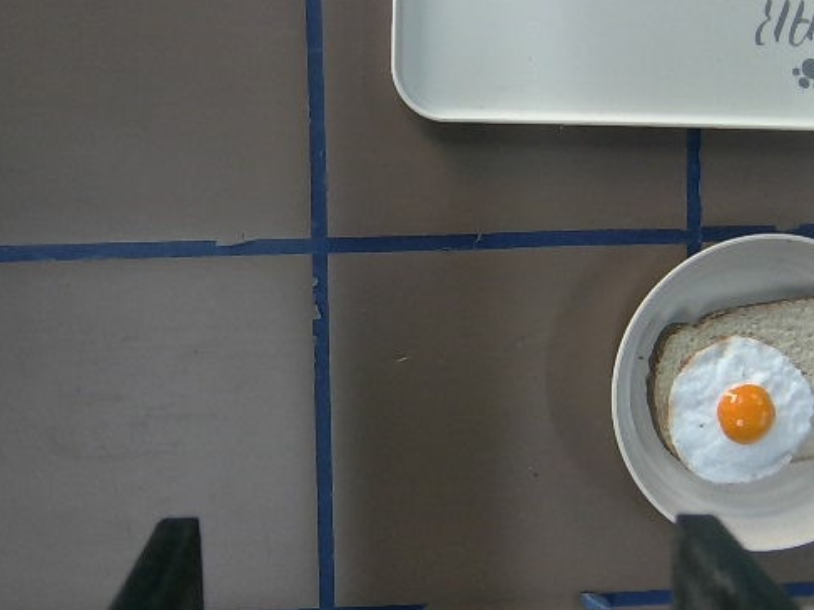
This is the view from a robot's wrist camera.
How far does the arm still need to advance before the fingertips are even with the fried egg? 31 centimetres
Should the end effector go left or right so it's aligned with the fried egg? right
